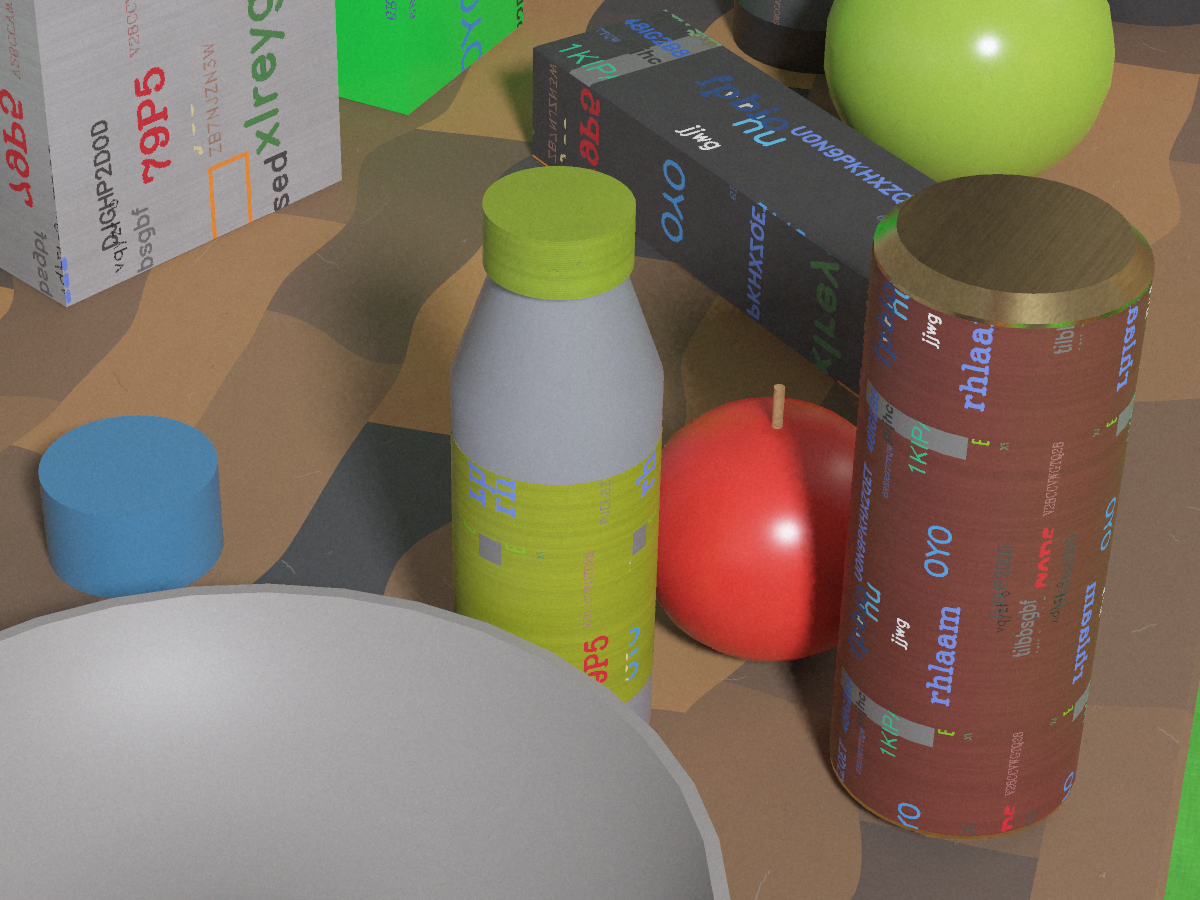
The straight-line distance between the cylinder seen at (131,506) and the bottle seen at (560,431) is 5.3 inches.
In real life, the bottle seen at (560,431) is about 4.0 inches long.
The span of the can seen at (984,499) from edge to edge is 2.0 inches.
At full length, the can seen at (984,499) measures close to 5.5 inches.
